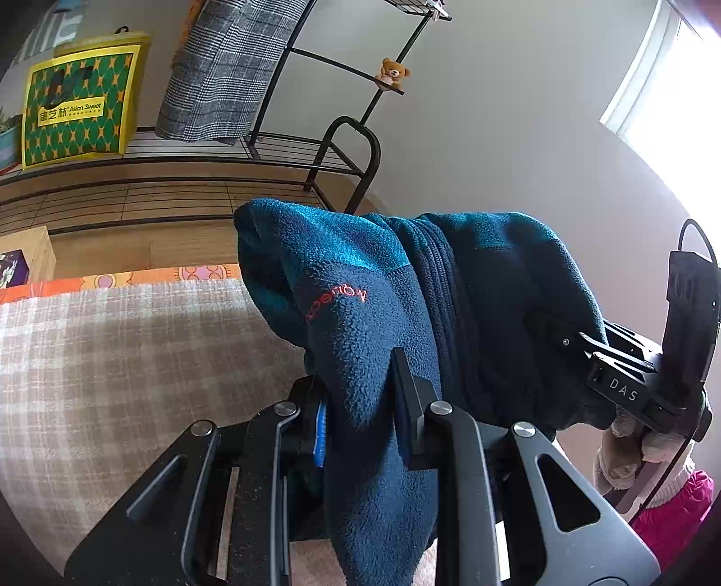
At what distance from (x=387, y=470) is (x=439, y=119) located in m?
1.227

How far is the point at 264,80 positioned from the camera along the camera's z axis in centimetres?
45.4

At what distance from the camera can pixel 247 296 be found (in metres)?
0.266

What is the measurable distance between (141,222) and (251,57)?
20.16 inches

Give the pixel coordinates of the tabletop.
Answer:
(113, 360)

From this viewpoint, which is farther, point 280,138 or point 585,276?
point 280,138

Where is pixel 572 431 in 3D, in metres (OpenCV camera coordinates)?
(0.767, 0.537, 0.674)

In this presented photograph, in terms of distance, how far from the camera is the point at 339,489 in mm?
73

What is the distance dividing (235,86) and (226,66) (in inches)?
2.46

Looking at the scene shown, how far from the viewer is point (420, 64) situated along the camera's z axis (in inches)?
38.71

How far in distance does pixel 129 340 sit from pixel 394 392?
220 mm

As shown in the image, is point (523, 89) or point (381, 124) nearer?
point (523, 89)

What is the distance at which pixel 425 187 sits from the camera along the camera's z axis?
1.112 metres

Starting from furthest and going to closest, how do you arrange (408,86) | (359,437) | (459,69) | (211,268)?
(408,86)
(459,69)
(211,268)
(359,437)

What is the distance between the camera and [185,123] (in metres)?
0.374

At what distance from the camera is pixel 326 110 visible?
1.028 m

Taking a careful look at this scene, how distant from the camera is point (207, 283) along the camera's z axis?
9.86 inches

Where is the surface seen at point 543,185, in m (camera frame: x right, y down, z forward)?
(0.606, -0.326, 0.733)
